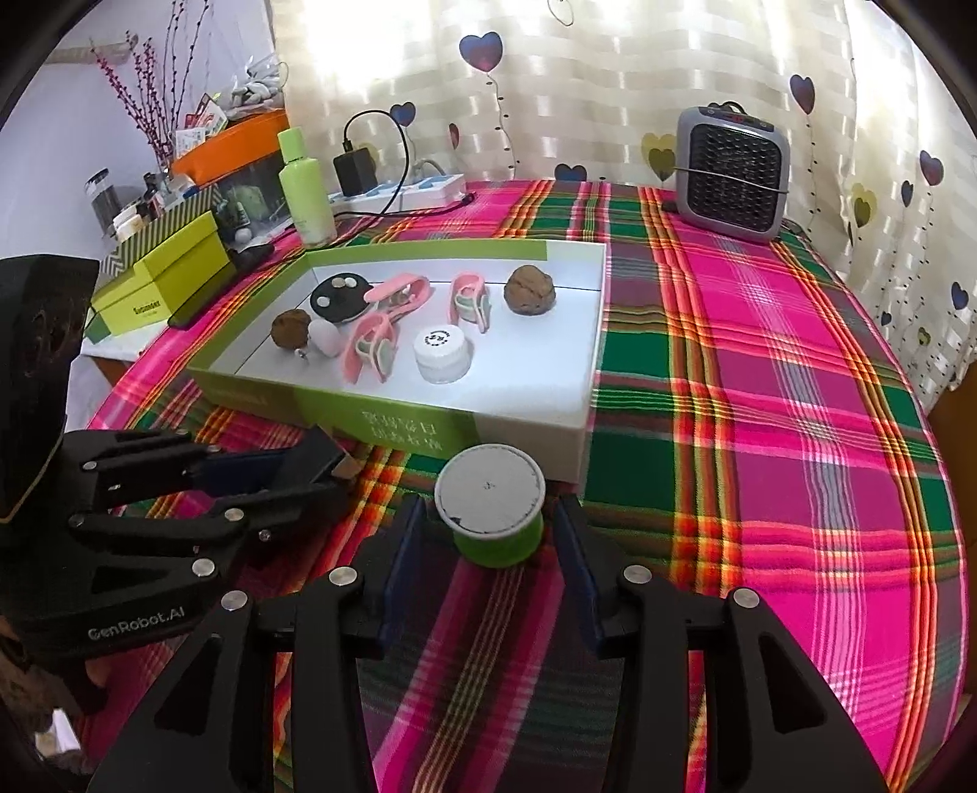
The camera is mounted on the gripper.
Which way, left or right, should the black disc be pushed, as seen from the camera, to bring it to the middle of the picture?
Right

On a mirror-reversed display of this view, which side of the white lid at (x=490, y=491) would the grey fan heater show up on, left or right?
Left

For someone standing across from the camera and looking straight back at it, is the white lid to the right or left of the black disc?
Left

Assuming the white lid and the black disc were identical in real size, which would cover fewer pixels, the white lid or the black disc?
The black disc

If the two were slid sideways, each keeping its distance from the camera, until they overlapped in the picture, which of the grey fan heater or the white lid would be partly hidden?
The grey fan heater

